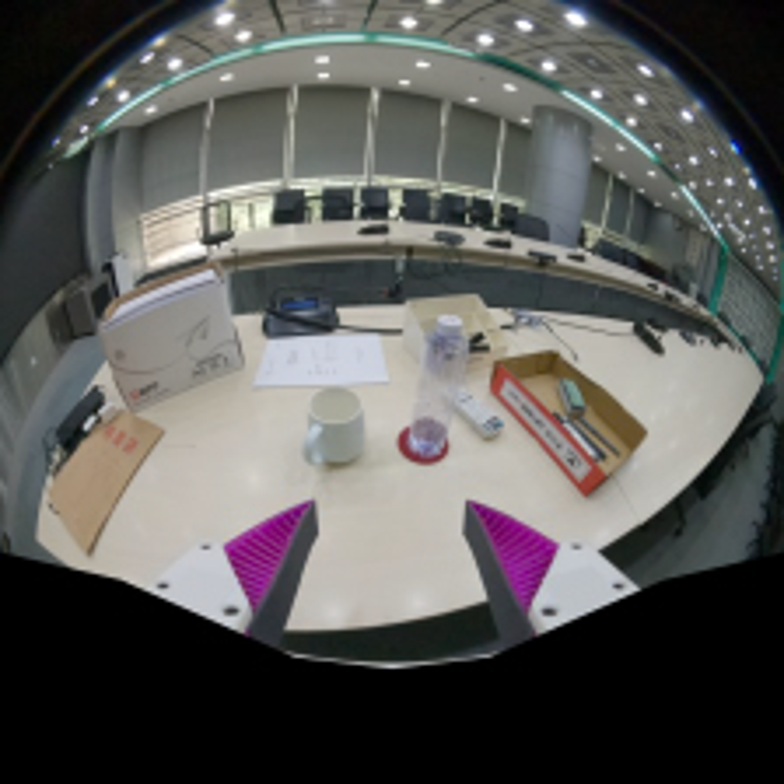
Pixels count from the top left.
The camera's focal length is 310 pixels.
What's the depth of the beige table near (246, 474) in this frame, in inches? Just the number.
17.5
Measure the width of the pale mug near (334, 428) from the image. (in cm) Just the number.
7.6
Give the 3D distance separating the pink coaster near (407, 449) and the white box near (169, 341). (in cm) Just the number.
52.6
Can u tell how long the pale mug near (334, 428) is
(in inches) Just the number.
4.5
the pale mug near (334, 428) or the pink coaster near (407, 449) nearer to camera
pale mug
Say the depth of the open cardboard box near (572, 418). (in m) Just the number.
0.593
